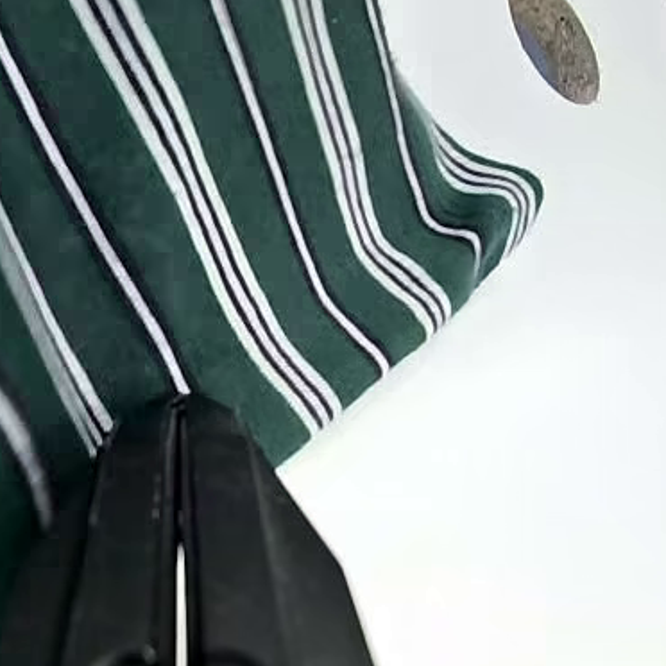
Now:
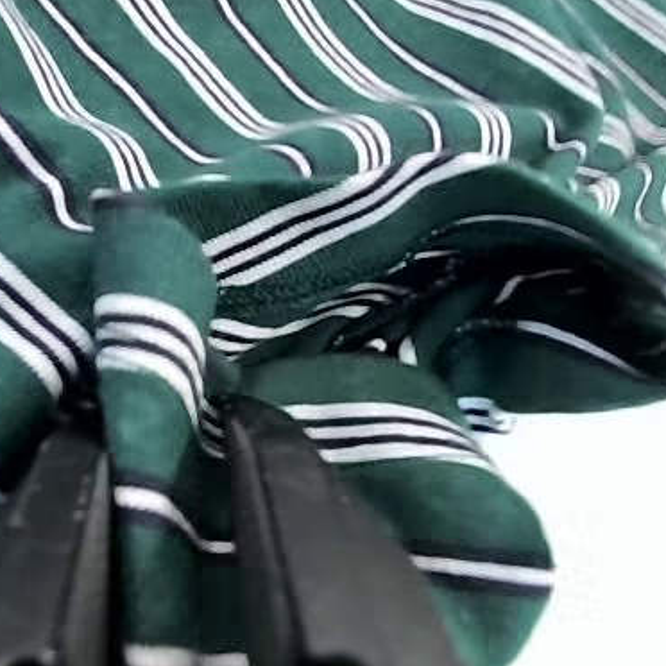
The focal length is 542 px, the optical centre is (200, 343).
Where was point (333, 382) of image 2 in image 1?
moved
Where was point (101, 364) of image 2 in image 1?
moved
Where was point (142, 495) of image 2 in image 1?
moved
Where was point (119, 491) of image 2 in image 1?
moved
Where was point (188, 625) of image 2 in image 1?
moved
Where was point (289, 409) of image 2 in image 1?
moved
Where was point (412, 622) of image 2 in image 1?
on the gripper
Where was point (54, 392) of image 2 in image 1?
moved
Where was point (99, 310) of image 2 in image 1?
moved
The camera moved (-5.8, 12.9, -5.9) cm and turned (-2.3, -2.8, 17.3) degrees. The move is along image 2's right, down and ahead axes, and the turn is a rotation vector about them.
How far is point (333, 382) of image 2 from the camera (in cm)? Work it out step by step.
Same point in image 1: it moved, so can't triangulate
Depth ≈ 10.6 cm
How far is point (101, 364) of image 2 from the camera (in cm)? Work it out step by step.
Same point in image 1: it moved, so can't triangulate
Depth ≈ 8.4 cm
